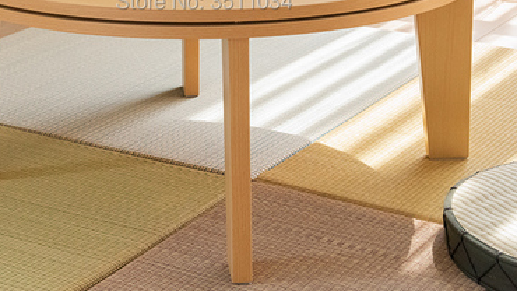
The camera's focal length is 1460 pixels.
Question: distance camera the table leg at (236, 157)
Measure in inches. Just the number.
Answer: 76.7

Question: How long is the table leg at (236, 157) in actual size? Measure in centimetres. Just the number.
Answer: 32.5

